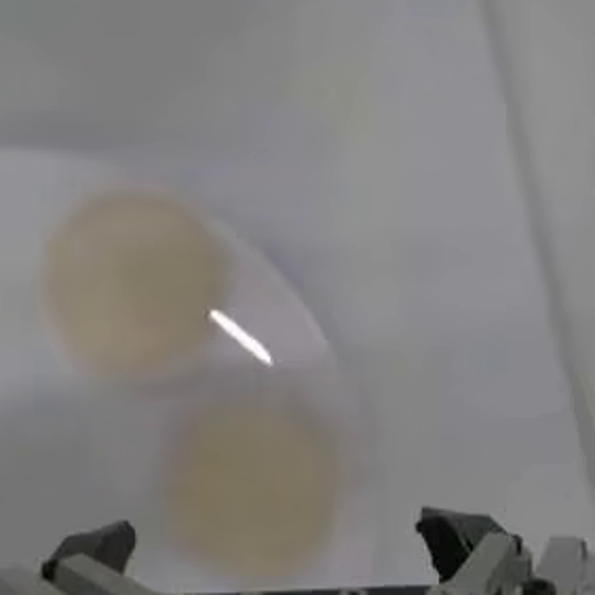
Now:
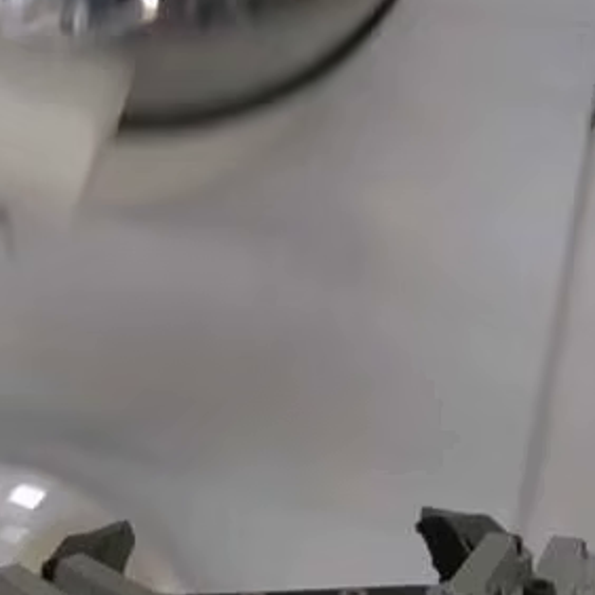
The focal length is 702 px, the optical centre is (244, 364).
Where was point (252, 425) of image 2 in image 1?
[272, 54]
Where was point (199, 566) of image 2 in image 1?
[283, 219]
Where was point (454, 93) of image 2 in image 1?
out of view
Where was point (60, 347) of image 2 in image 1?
[27, 10]
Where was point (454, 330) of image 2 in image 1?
out of view
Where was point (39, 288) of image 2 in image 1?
out of view
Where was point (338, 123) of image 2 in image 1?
out of view
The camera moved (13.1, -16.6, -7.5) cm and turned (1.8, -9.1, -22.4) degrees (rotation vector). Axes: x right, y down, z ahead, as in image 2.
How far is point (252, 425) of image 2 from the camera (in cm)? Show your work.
Same point in image 1: (272, 54)
Lens distortion: small
Without the rotation = (272, 54) rotated by (-1.8, 9.1, 22.4) degrees = (497, 126)
Parallax in y = 126 - 425 = -299 px
Pixels from centre = 126 - 364 = -238 px
Depth = (focal length × move down - pixels from centre × move ahead) / parallax = (702 × (-16.6) - (-238) × (-7.5)) / (-299) = (-11653.2 - 1785) / (-299) = -13438.2 / (-299) = 44.9 cm
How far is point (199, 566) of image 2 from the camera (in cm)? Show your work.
Same point in image 1: (283, 219)
Lens distortion: small
Without the rotation = (283, 219) rotated by (-1.8, 9.1, 22.4) degrees = (443, 286)
Parallax in y = 286 - 566 = -280 px
Pixels from centre = 286 - 364 = -78 px
Depth = (focal length × move down - pixels from centre × move ahead) / parallax = (702 × (-16.6) - (-78) × (-7.5)) / (-280) = (-11653.2 - 585) / (-280) = -12238.2 / (-280) = 43.7 cm
